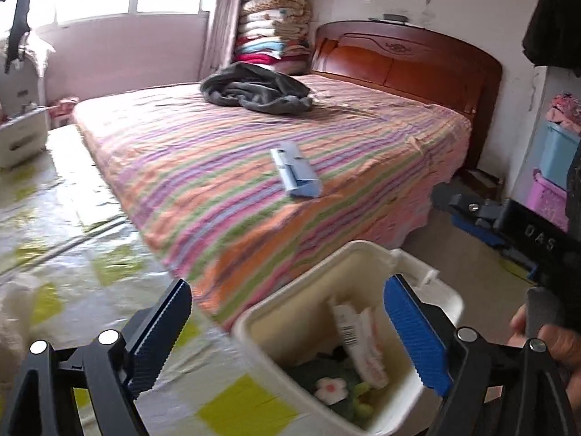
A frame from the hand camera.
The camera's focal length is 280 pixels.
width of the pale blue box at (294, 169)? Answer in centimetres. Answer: 5.4 centimetres
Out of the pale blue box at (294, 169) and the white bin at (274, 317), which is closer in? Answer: the white bin
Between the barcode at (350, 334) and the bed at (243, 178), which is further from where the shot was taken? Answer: the bed
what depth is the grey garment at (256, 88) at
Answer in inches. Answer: 35.8 inches
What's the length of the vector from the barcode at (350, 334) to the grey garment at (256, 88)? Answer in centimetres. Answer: 84.5 centimetres
